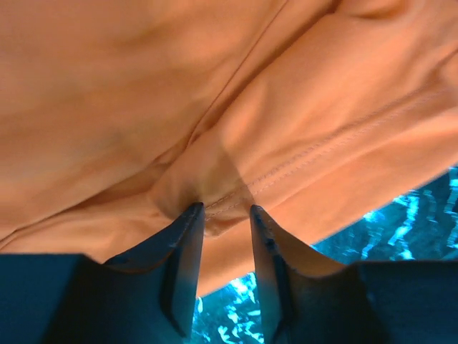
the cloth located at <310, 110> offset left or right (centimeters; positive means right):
3.9
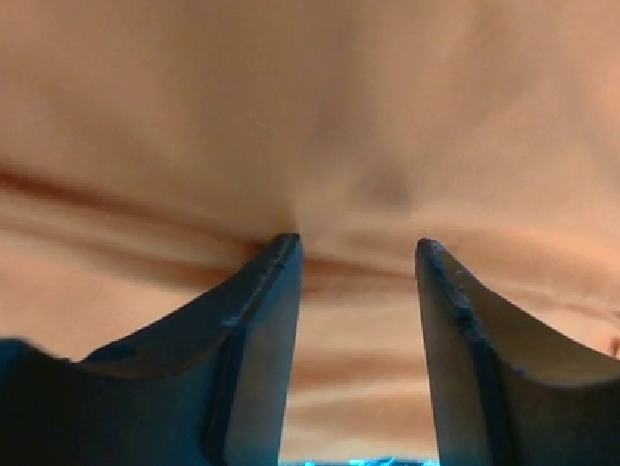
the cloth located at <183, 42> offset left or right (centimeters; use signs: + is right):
-3.6
